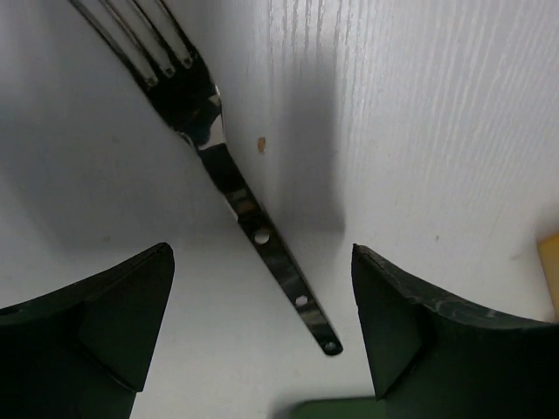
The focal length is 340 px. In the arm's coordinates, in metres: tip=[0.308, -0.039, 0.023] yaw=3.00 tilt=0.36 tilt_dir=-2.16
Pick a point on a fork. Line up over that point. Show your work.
Fork: pixel (179, 87)
Where the gripper would land: (259, 243)
Offset right in the picture ~ -0.026 m
Offset up in the picture ~ 0.067 m
Picture right, in the arm's axes = (cos(yaw), sin(yaw)) = (cos(3.00), sin(3.00)) = (-0.990, 0.141)
Picture up, in the arm's axes = (-sin(yaw), cos(yaw)) = (-0.141, -0.990)
Move = offset right * picture right + offset up * picture up = -0.026 * (-0.990, 0.141) + 0.067 * (-0.141, -0.990) = (0.016, -0.070) m
New position = tip + move = (0.308, -0.039) + (0.016, -0.070) = (0.324, -0.109) m
Distance to move = sqrt(0.016**2 + (-0.070)**2) = 0.072 m
Already lined up (within 0.02 m)? 0.072 >= 0.02, so no
